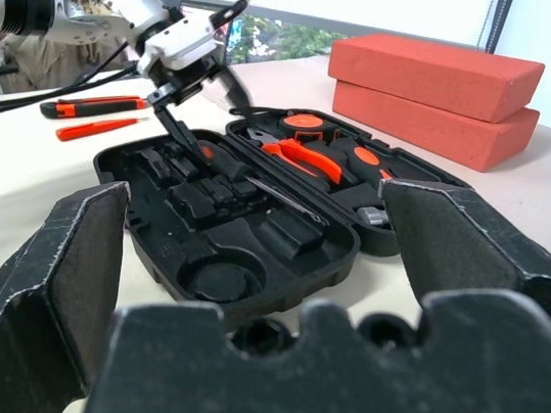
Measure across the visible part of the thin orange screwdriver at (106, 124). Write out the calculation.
True size ≈ 10.8 cm
Opposite edges: (56, 136), (137, 118)
Size in pixels = sqrt((137 - 56)^2 + (136 - 118)^2) = 83 px
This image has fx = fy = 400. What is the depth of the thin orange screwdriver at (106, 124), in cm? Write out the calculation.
Depth = focal length * true size / size in pixels = 400 * 10.8 / 83 = 52.0 cm
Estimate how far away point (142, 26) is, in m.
0.339
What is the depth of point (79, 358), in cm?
6.4
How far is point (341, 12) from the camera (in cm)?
89.0
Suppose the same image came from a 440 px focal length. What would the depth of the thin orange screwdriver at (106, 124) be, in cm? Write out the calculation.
Depth = focal length * true size / size in pixels = 440 * 10.8 / 83 = 57.3 cm
